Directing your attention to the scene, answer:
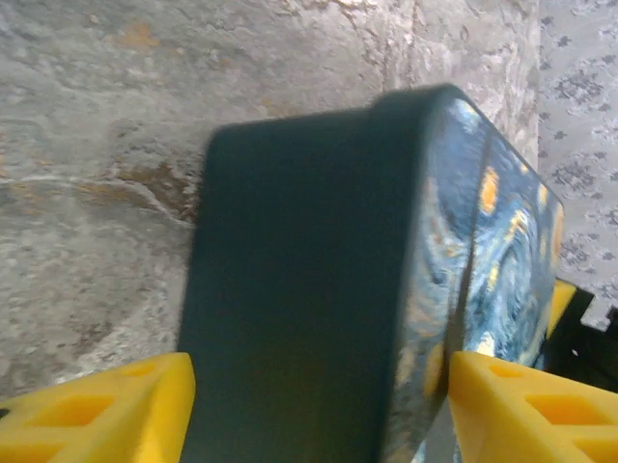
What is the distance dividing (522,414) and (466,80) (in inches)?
10.50

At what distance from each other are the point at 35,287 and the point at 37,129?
37mm

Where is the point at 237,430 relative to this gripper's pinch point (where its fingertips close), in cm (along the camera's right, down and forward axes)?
(-2.1, 1.6, 0.3)

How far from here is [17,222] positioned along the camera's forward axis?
0.085m

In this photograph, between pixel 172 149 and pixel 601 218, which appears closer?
pixel 172 149

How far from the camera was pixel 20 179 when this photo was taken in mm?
85

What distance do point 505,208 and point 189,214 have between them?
0.314 ft

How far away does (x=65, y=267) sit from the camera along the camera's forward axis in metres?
0.093

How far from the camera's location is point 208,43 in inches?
4.58

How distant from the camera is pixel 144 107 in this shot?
0.341 feet

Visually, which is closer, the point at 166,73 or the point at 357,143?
the point at 357,143

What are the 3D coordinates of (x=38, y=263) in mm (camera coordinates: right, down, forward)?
(-65, 8, 89)

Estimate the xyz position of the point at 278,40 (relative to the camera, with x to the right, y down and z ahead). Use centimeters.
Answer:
(-1.3, -7.0, 13.7)

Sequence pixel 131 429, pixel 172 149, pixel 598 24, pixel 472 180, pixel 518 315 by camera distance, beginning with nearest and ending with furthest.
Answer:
pixel 131 429 < pixel 472 180 < pixel 172 149 < pixel 518 315 < pixel 598 24

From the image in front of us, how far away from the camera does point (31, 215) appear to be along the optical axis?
87 millimetres

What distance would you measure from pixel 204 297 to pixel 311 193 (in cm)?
4.8

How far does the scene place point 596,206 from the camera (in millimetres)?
514

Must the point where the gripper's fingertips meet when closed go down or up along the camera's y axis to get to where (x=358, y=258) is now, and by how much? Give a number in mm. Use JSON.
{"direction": "up", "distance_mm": 30}

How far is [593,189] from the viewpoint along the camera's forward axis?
0.508 meters

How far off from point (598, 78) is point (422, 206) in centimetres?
54.1

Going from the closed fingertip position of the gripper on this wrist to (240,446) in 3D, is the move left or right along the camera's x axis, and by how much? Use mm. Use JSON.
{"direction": "left", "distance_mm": 20}

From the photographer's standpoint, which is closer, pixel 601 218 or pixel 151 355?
pixel 151 355

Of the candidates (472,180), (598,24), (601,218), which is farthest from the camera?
(601,218)

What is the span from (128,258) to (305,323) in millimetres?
55

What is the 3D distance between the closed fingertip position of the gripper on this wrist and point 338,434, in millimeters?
19

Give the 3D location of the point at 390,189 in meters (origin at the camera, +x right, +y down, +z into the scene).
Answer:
(0.015, -0.008, 0.074)

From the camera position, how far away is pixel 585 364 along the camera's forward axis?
22.8 centimetres
